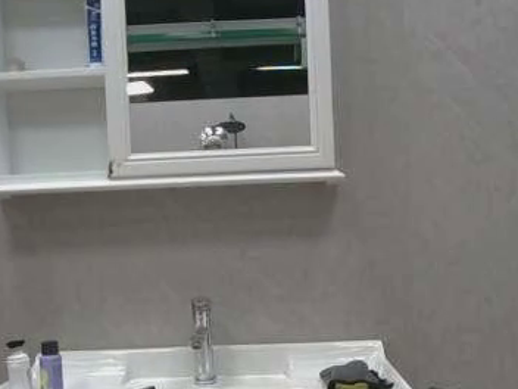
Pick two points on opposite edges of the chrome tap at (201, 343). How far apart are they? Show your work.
Actual size ≈ 18.6 cm
Endpoints: (199, 298), (204, 383)
Size in pixels = √((204 - 199)² + (383 - 298)²) = 85 px
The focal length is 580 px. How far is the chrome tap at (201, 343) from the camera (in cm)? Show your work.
Depth = focal length · actual size / size in pixels = 580 · 18.6 / 85 = 126.9 cm
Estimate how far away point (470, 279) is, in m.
1.27
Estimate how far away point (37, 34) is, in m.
1.27
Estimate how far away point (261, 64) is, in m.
1.21
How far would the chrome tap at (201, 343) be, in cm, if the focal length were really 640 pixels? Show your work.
Depth = focal length · actual size / size in pixels = 640 · 18.6 / 85 = 140.0 cm
